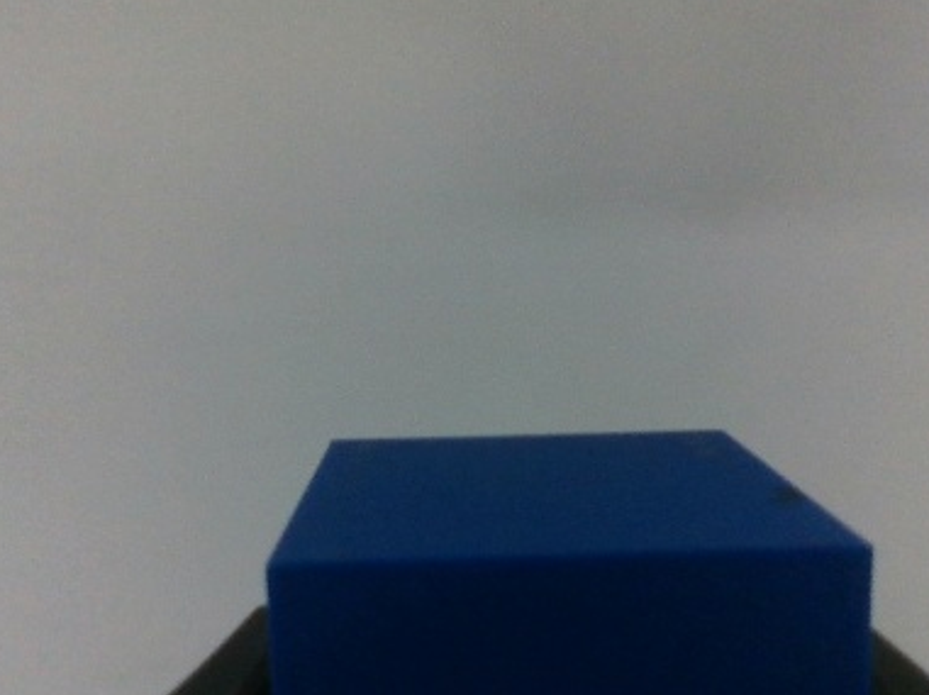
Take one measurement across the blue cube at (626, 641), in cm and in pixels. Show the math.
Real span ≈ 5.7 cm
Endpoints: (271, 641), (869, 641)
Span in pixels = 869 - 271 = 598 px
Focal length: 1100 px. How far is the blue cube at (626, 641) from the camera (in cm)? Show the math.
Distance = focal length * real span / span in pixels = 1100 * 5.7 / 598 = 10.5 cm
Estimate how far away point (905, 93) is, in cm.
25.6
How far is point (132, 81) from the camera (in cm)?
24.4
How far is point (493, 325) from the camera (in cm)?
25.6
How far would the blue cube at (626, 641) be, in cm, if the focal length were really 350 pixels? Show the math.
Distance = focal length * real span / span in pixels = 350 * 5.7 / 598 = 3.3 cm
